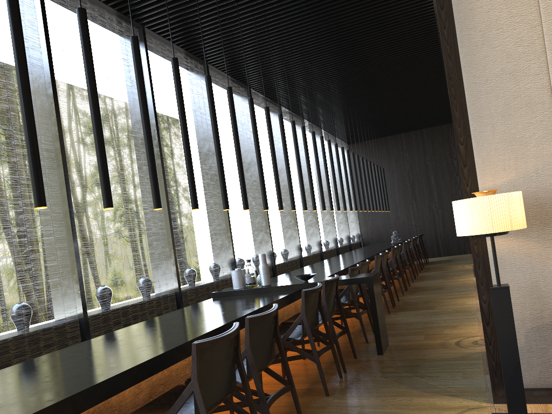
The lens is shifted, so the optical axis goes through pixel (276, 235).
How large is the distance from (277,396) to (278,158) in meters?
6.93

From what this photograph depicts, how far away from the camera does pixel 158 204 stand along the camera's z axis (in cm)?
344

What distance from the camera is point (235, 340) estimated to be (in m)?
2.61

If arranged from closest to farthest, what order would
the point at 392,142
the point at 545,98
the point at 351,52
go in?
the point at 545,98, the point at 351,52, the point at 392,142

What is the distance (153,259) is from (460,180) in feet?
37.3

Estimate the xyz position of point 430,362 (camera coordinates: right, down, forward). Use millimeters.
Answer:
(1337, 1102, 4131)

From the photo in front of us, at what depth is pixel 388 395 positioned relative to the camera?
3472 millimetres

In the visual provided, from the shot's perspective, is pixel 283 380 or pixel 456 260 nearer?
pixel 283 380

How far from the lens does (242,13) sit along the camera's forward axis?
5.68m

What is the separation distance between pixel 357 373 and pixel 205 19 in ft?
14.2

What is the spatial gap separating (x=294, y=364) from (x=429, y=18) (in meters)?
5.02

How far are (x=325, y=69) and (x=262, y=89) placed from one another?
122cm

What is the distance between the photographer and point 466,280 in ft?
29.0

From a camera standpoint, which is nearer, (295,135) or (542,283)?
(542,283)

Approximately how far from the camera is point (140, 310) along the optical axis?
5.00 meters

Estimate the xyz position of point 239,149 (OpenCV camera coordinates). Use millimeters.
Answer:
(-374, -867, 4831)

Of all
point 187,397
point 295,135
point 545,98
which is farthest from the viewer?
point 295,135

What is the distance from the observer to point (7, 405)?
80.3 inches

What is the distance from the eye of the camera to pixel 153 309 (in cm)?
521

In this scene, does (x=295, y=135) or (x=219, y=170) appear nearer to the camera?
(x=219, y=170)

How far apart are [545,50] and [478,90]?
0.42 meters

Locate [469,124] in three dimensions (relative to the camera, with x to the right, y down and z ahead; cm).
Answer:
(125, -71, 307)

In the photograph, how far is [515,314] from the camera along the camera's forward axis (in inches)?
119
